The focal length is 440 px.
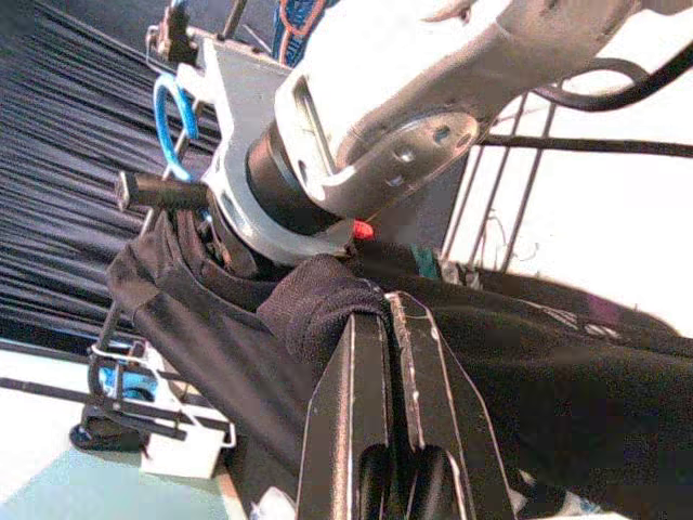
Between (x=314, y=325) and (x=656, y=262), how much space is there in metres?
0.981

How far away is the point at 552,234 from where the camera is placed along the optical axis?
998 millimetres

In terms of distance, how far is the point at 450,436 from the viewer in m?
0.065

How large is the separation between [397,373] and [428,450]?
0.016 m

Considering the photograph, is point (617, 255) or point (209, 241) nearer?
point (209, 241)

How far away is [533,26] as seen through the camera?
0.336ft

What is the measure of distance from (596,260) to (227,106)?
37.48 inches

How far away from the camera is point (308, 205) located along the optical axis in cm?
15.1

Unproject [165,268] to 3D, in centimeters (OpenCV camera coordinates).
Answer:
(-8.9, 0.5, 20.8)

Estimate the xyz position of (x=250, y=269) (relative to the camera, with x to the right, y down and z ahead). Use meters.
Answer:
(-0.041, 0.005, 0.180)

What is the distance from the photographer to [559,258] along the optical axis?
97.5cm

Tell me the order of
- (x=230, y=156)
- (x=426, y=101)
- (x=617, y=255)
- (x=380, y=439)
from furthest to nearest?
(x=617, y=255) > (x=230, y=156) > (x=426, y=101) > (x=380, y=439)

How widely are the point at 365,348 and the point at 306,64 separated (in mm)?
97

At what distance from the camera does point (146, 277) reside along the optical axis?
226mm

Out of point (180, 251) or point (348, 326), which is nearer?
point (348, 326)

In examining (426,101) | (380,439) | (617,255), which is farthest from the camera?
(617,255)

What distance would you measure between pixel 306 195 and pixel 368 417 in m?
0.092

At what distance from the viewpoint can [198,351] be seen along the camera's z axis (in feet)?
0.684

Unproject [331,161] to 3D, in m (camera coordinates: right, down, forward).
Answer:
(-0.006, -0.029, 0.131)

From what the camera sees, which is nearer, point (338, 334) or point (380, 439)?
point (380, 439)

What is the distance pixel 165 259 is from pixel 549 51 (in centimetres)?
17.8

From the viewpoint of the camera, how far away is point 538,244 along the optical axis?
3.323 feet

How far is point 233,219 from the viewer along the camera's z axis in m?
0.162
